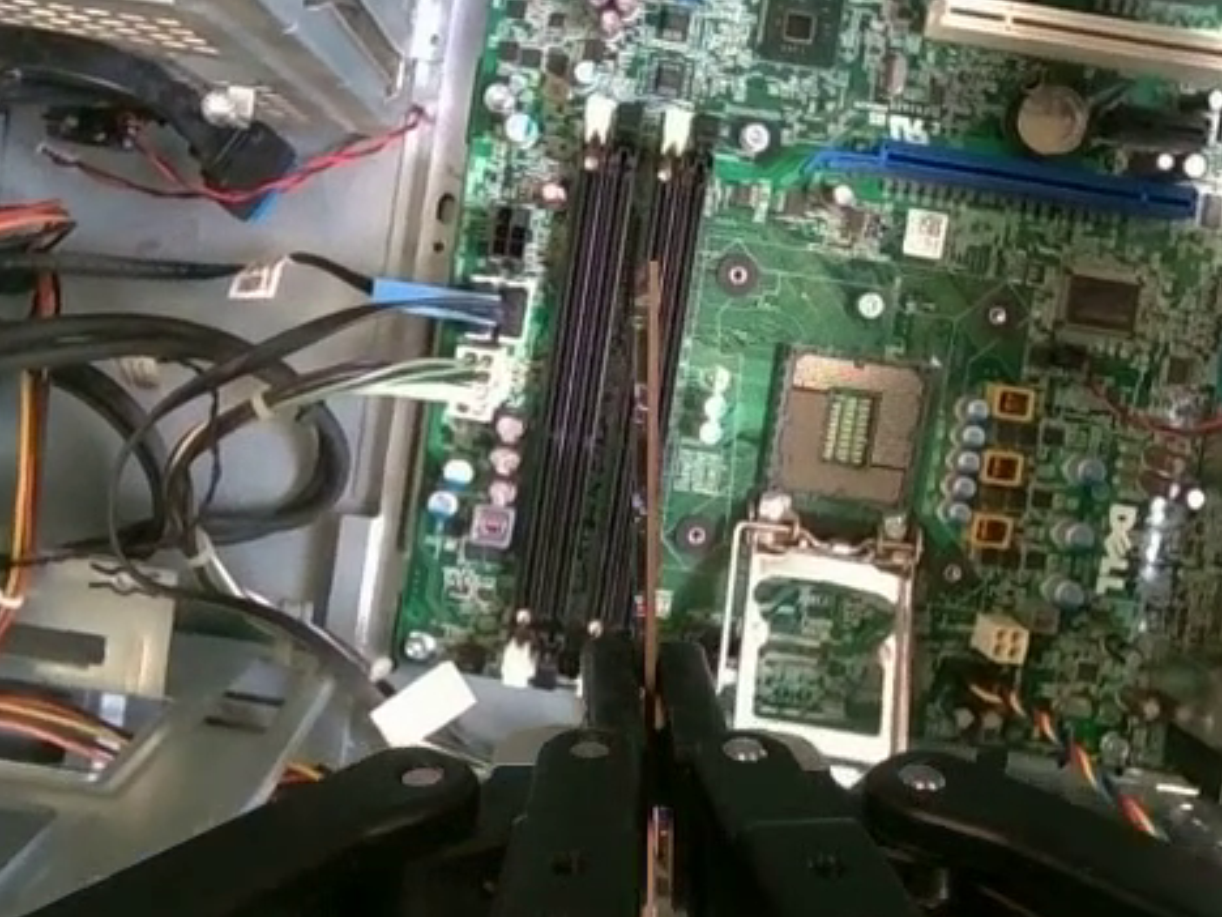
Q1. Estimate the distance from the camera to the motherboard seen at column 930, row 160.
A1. 28.2cm

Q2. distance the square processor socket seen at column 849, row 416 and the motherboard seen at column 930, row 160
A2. 7.5cm

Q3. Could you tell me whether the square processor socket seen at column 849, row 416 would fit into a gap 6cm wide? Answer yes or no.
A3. yes

